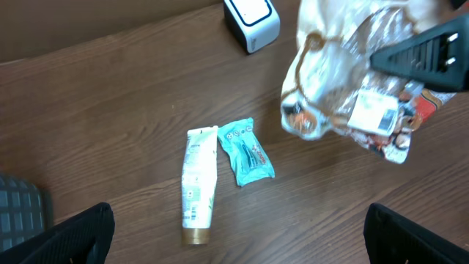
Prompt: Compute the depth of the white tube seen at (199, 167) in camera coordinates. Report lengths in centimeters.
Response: 44.8 cm

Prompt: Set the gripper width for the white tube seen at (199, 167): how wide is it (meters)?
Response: 0.061 m

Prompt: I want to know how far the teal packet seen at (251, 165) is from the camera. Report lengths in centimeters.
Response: 45.4 cm

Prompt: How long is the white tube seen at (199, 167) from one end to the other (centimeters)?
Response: 21.4 cm

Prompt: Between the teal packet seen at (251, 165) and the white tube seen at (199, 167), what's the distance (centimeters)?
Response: 9.8 cm

